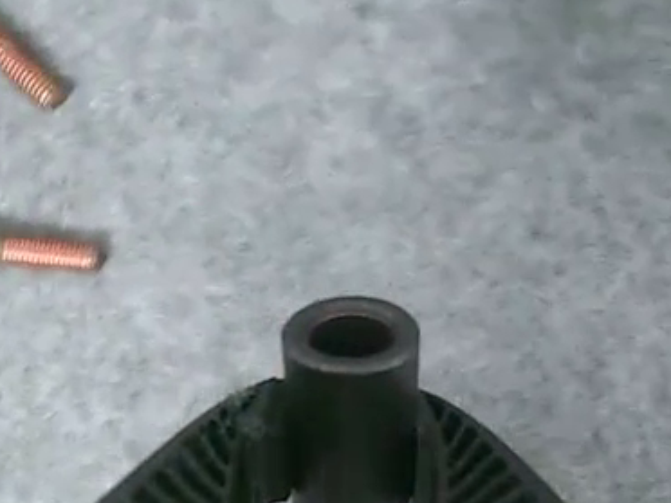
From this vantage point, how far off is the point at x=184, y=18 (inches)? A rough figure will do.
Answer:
The point at x=184, y=18 sits about 10 inches away.
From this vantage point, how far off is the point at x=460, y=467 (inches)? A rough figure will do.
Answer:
The point at x=460, y=467 sits about 4 inches away.
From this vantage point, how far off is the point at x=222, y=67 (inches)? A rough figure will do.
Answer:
The point at x=222, y=67 sits about 10 inches away.
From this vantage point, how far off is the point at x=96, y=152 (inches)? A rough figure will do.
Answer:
The point at x=96, y=152 sits about 10 inches away.
